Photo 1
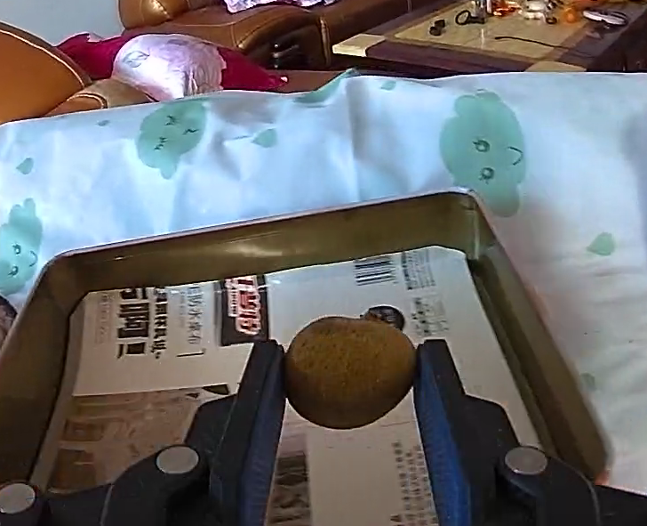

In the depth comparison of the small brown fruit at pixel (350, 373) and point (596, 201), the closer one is the small brown fruit at pixel (350, 373).
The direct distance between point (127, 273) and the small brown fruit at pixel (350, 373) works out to 17 cm.
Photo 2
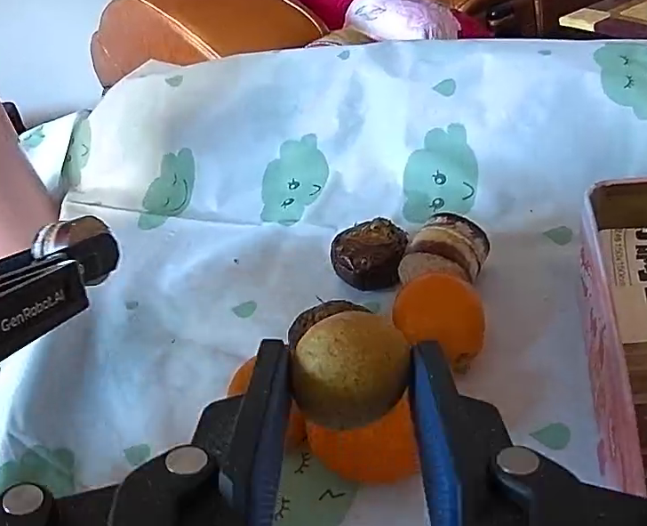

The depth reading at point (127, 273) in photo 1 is 25 cm.
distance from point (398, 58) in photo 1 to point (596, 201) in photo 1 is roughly 136 cm
